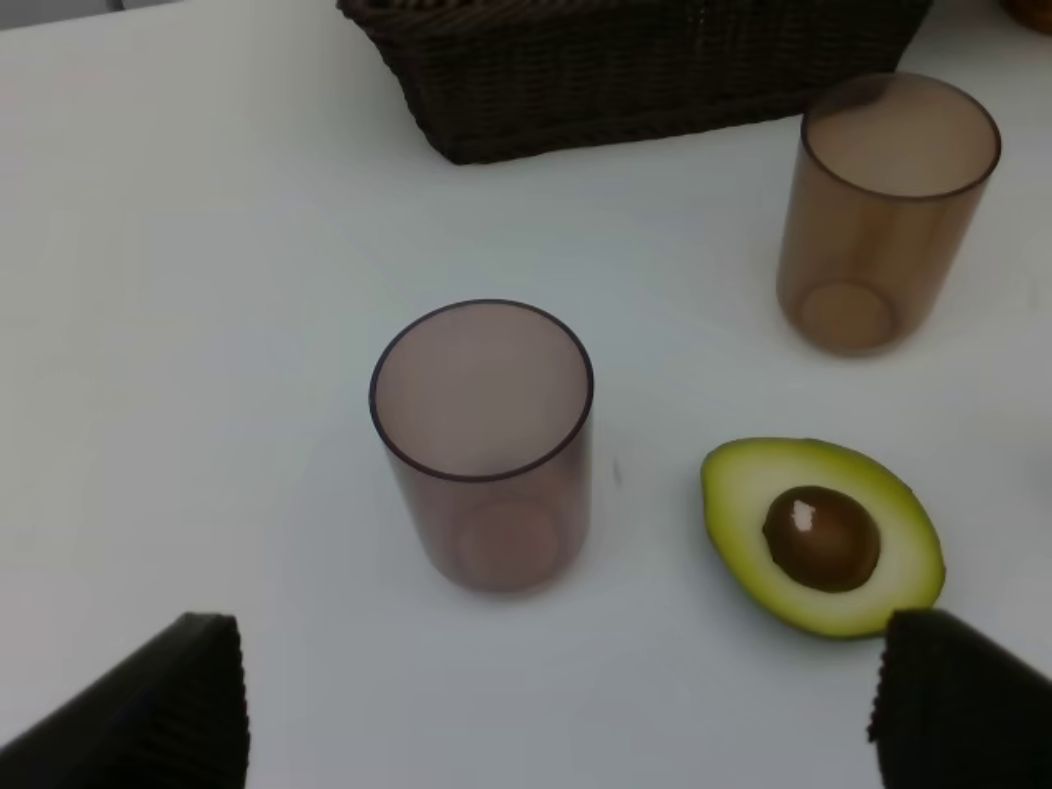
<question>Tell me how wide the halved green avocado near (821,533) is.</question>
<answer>3.0 inches.</answer>
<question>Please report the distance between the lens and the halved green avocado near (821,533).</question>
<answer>13.4 inches.</answer>
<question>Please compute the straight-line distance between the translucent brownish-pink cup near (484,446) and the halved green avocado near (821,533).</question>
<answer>5.2 inches.</answer>
